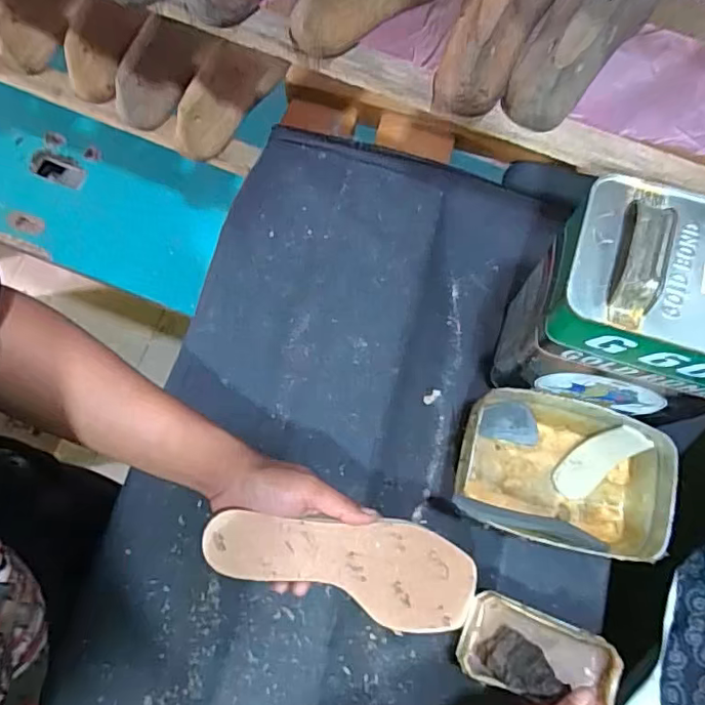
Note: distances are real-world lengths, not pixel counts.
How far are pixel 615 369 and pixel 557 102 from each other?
20.4cm

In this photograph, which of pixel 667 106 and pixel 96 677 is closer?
pixel 96 677

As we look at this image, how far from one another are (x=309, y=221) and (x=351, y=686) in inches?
18.10

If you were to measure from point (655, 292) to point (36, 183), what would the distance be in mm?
946

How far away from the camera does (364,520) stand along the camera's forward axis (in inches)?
18.71

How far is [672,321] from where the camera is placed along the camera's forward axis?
0.356 m

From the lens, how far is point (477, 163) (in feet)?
2.210

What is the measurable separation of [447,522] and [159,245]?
0.622m

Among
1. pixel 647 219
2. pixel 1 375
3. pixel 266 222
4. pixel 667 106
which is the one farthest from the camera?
pixel 667 106

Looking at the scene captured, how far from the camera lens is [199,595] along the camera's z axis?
0.520m

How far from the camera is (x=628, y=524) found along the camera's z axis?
53.3 cm

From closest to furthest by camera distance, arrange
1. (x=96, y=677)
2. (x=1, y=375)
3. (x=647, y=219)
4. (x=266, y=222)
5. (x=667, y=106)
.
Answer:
(x=647, y=219), (x=1, y=375), (x=96, y=677), (x=266, y=222), (x=667, y=106)

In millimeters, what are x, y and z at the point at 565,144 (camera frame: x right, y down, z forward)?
(172, -168, 462)

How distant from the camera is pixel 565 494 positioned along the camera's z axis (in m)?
0.548

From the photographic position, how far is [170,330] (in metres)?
1.537

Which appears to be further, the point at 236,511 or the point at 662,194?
the point at 236,511

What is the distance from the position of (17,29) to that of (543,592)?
821 millimetres

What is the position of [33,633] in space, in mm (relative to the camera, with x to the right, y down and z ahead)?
(-216, 190, 387)

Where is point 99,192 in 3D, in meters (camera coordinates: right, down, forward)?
(-0.411, -0.261, 0.931)

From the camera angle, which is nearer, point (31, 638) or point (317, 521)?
point (31, 638)

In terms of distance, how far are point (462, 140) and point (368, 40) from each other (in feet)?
0.768

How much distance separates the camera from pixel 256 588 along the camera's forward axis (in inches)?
20.60

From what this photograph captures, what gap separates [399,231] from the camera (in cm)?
62.5
